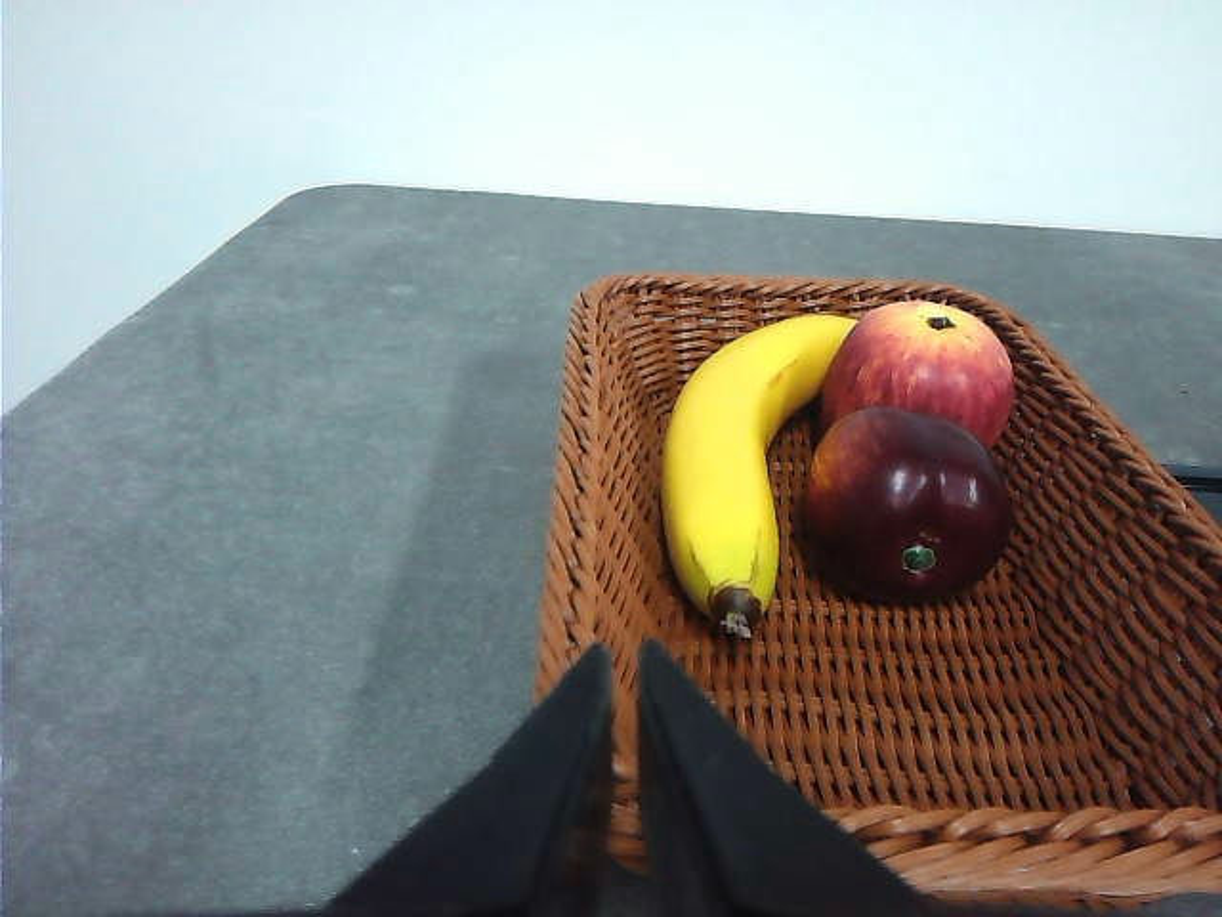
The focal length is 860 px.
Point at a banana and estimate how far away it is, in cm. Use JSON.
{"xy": [730, 461], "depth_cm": 29.0}
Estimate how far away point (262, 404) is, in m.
0.40
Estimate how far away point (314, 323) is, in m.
0.47
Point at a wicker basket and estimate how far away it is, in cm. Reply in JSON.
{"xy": [631, 554], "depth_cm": 27.0}
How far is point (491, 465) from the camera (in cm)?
36.6
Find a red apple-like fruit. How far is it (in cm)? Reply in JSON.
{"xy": [921, 369], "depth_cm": 31.1}
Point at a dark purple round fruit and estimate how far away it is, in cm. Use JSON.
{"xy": [907, 501], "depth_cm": 26.6}
